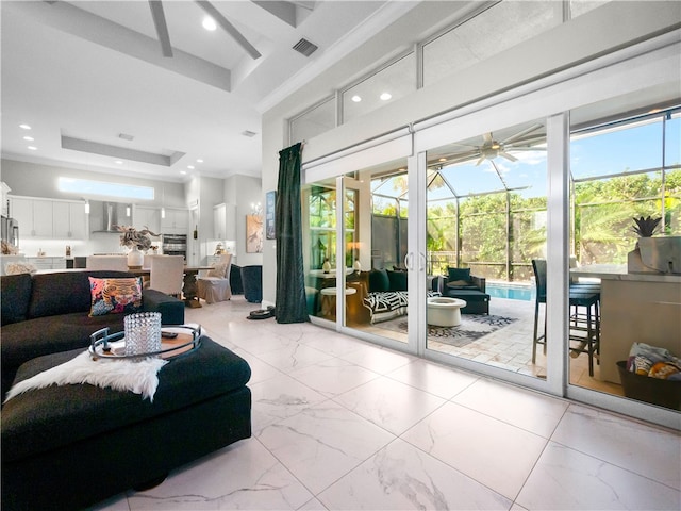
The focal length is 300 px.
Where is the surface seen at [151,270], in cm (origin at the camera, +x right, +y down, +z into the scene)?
(-312, 25, 498)

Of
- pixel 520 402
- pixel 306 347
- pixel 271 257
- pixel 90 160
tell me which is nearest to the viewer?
pixel 520 402

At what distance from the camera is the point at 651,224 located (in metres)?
2.08

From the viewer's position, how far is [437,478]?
1.42 metres

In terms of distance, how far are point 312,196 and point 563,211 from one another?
316 cm

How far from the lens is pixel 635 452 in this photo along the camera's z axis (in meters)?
1.58

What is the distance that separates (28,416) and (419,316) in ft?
8.94

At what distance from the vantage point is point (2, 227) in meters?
5.32

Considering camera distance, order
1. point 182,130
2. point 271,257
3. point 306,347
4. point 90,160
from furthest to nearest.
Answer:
point 90,160
point 182,130
point 271,257
point 306,347

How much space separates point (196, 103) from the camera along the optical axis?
188 inches

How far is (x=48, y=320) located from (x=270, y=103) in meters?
3.87

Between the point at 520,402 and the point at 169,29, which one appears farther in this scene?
the point at 169,29

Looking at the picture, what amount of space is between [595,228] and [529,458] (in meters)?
1.77

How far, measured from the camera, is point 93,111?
507cm

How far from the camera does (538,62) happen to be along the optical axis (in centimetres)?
217

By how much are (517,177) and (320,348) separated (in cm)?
301

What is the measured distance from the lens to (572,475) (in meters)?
1.43

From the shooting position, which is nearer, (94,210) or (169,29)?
(169,29)

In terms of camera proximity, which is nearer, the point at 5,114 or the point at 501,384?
the point at 501,384

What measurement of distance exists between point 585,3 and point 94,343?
3756 mm

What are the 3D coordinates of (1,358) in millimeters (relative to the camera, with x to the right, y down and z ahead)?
(-2178, 660, 1937)

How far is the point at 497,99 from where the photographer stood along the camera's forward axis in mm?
2385

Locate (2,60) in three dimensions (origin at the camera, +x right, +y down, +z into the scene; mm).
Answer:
(-4058, -2345, 3619)
